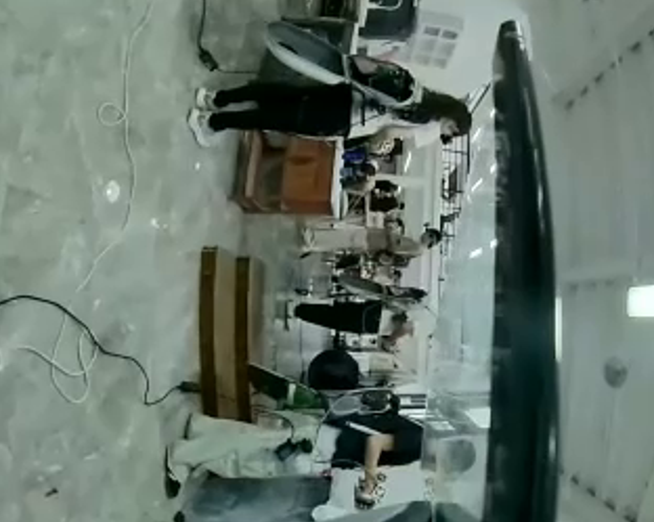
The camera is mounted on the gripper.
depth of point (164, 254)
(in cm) 169.9 cm
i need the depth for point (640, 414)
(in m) 1.249 m
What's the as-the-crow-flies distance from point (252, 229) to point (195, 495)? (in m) 2.116 m
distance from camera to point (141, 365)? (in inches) 55.3 in
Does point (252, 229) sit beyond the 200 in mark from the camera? No
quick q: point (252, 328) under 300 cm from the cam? Yes
